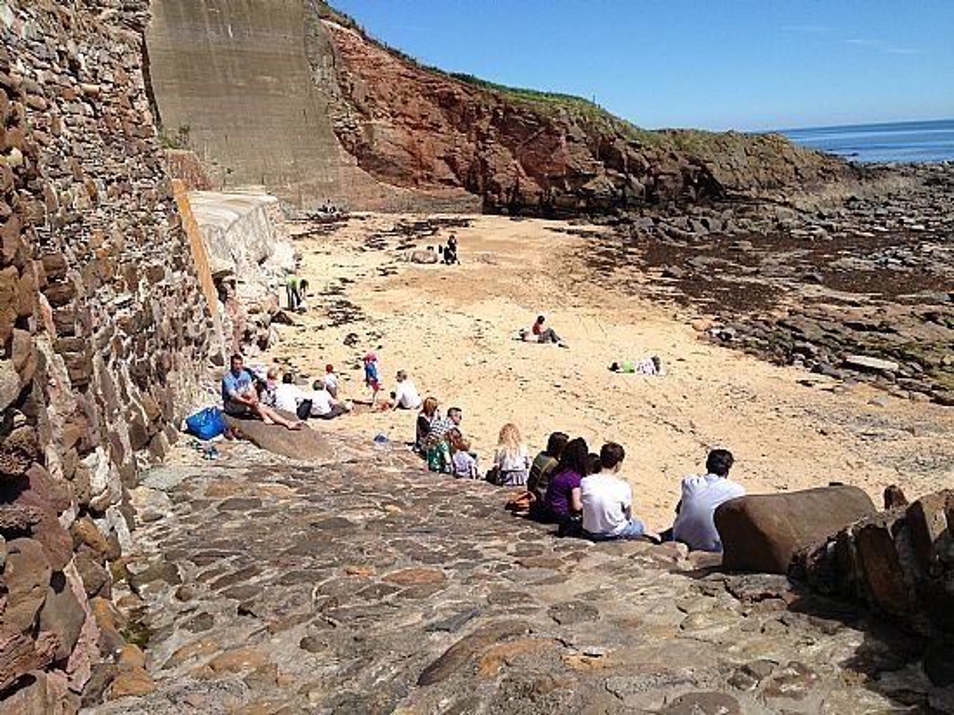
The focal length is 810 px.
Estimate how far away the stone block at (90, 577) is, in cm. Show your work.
Endpoints: (84, 550), (103, 595)
Actual span ≈ 29.0 cm
Span in the image = √((103 − 84)² + (595 − 550)²) = 49 px
Distance = focal length × actual span ÷ span in the image = 810 × 29.0 ÷ 49 = 479.4 cm
